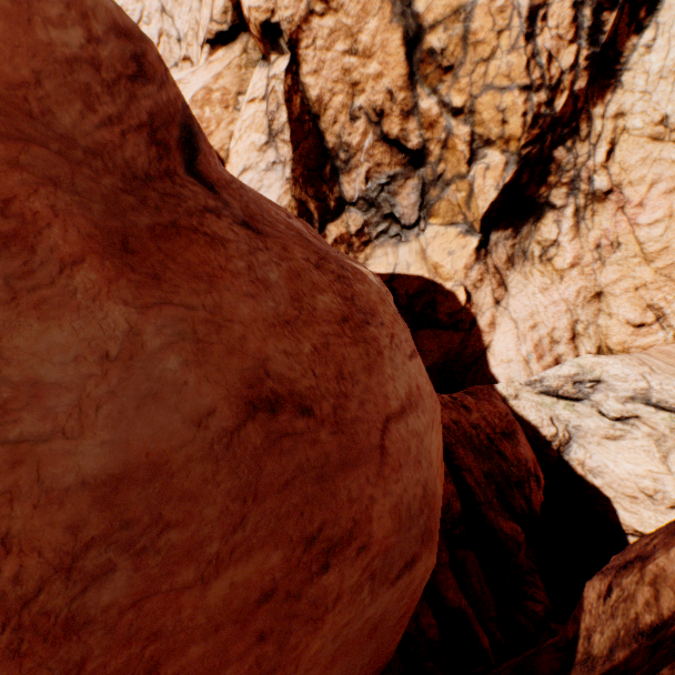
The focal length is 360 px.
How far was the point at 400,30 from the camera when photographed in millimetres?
14267

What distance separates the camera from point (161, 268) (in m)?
2.07

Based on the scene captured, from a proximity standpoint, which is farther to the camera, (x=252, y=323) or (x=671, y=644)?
(x=671, y=644)

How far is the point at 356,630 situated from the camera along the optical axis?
2.52 meters

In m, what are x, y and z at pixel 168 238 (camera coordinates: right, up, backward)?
(-1.06, 0.62, -2.21)

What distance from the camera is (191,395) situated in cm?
187

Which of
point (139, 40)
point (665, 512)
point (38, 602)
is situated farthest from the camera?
point (665, 512)

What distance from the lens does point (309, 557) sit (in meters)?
2.14

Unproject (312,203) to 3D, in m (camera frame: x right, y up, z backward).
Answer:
(-1.27, 6.79, -17.90)

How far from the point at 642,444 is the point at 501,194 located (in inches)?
434

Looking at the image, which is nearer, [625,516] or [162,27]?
[625,516]

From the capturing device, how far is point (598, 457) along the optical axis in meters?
13.5

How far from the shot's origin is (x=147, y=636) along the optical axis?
162cm

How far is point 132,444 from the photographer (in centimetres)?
165

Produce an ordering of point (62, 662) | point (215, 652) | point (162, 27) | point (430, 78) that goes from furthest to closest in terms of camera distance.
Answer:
point (162, 27), point (430, 78), point (215, 652), point (62, 662)

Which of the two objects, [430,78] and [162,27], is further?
[162,27]

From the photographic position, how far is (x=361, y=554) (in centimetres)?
244

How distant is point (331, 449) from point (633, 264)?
61.6 feet

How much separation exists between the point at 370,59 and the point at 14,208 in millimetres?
18273

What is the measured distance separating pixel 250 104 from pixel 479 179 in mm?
11951

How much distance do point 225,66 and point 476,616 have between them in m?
26.8

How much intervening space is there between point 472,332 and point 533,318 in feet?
9.39

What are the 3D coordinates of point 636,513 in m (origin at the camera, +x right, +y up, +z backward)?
(10.69, -6.28, -12.85)
